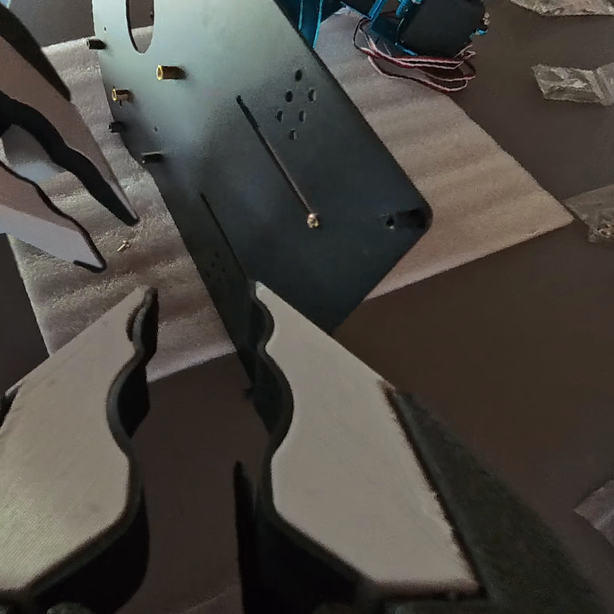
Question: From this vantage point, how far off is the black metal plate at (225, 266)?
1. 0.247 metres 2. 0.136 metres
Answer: 1

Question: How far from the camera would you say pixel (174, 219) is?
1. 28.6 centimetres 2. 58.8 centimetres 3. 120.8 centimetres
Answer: 1

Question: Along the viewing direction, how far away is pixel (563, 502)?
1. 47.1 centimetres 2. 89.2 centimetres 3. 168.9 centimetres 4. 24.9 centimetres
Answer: 4

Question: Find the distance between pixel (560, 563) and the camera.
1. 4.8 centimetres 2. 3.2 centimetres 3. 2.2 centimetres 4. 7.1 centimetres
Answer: 4

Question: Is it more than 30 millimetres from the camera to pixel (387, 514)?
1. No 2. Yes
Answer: 2

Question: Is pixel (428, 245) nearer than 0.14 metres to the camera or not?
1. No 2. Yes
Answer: 1

